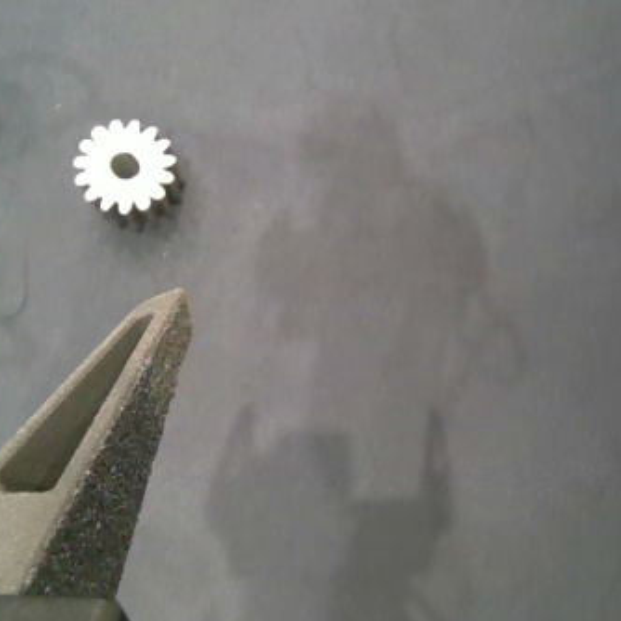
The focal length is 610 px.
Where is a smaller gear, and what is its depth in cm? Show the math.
Position in the image: (129, 177)
Endpoints: (80, 185), (174, 156)
Apparent size = √((174 − 80)² + (185 − 156)²) = 98 px
Physical size ≈ 5.0 cm
Depth = focal length × physical size / apparent size = 610 × 5.0 / 98 = 31.1 cm
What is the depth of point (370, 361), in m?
0.34
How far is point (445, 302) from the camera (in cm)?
35.2
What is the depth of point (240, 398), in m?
0.33
